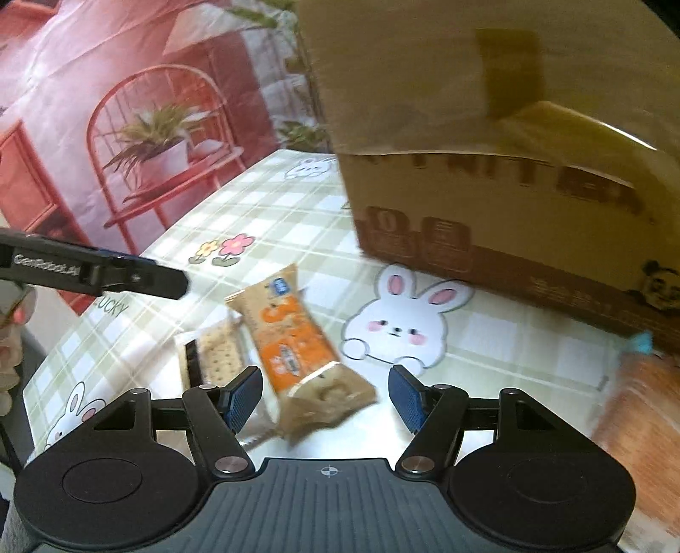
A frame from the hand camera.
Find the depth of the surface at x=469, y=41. approx. 108 mm
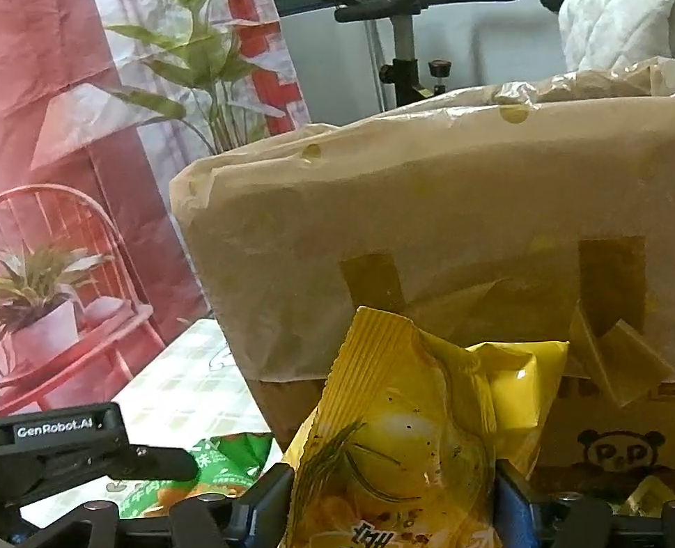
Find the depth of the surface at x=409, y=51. approx. 1278 mm
